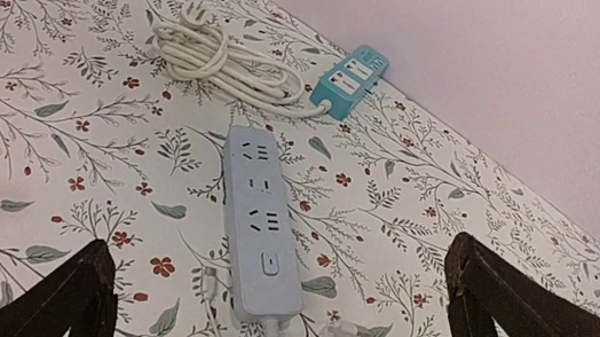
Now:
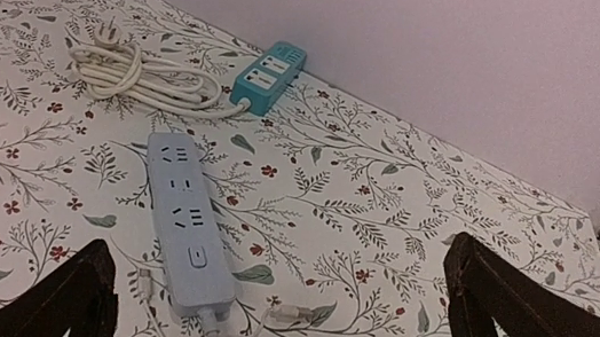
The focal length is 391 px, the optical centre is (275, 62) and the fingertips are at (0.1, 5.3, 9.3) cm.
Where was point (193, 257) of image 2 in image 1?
[265, 264]
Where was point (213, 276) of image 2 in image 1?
[283, 286]
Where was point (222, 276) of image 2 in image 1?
[292, 287]
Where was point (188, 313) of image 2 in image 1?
[250, 319]
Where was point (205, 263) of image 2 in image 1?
[277, 271]
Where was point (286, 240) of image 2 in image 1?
[353, 254]
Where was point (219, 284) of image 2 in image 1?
[288, 295]
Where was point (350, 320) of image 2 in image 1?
out of view
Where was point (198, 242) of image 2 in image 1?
[272, 248]
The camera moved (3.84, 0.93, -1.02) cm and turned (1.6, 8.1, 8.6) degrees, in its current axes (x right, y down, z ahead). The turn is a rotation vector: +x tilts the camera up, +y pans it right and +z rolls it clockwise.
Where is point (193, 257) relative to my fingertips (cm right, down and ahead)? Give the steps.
In image 1: (265, 264)
Lens distortion: too large to triangulate
Depth by eye: about 24.8 cm
Right of the camera: about -5.8 cm
Down from the camera: about 13.7 cm
Offset = (right, down, depth) - fingertips = (-5.8, 13.7, 24.8) - (0.1, 5.3, 9.3) = (-5.9, 8.4, 15.5) cm
Between the fingers? no
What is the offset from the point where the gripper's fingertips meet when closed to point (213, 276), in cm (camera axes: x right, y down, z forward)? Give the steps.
In image 1: (283, 286)
Lens distortion: too large to triangulate
Depth by eye: about 24.1 cm
Right of the camera: about -4.3 cm
Down from the camera: about 14.8 cm
Offset = (right, down, depth) - fingertips = (-4.3, 14.8, 24.1) - (0.1, 5.3, 9.3) = (-4.4, 9.5, 14.8) cm
Between the fingers? no
